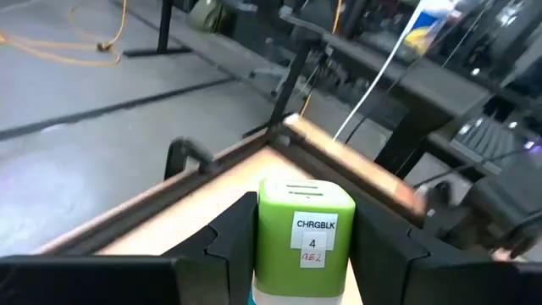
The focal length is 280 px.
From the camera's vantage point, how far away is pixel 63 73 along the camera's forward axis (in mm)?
1878

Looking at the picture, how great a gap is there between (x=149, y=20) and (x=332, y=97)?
7.511 ft

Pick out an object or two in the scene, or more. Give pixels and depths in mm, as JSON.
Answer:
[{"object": "small green charger block", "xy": [302, 241], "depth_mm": 84}]

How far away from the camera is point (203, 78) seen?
2548 millimetres

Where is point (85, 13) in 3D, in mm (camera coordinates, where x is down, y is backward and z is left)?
(-1431, -2730, 1889)

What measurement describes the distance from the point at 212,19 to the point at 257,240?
3916mm

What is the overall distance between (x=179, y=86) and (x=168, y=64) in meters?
0.399

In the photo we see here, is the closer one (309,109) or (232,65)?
(309,109)

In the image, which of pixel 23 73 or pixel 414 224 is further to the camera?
pixel 23 73

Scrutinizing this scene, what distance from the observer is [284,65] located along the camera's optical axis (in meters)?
3.221

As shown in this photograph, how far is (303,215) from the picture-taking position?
8.4cm

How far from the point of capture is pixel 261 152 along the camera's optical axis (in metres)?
0.492

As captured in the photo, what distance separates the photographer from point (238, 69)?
117.86 inches

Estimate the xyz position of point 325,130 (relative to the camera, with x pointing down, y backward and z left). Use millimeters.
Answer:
(-218, -2456, -465)

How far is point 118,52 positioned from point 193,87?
71.6cm

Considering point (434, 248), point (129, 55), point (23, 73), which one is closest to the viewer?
point (434, 248)

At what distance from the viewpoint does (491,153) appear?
694 mm

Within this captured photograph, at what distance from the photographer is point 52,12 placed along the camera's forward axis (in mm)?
2480
